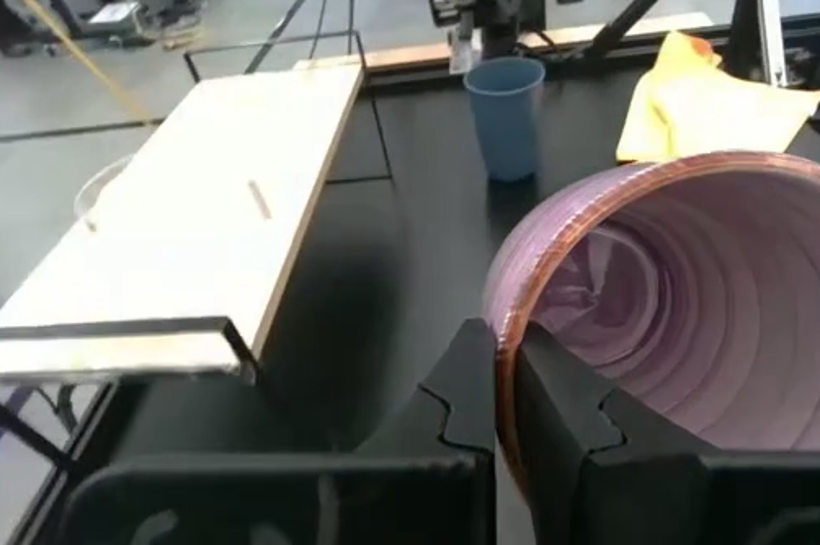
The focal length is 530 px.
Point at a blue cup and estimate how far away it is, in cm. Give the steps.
Position in the image: (494, 80)
Opposite edges: (504, 57), (504, 180)
Apparent span = 180 - 57 = 123 px
Physical span ≈ 13.8 cm
Depth = focal length * physical span / apparent span = 530 * 13.8 / 123 = 59.5 cm
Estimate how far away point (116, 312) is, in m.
0.345
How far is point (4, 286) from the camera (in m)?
2.021
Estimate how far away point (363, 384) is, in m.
0.457
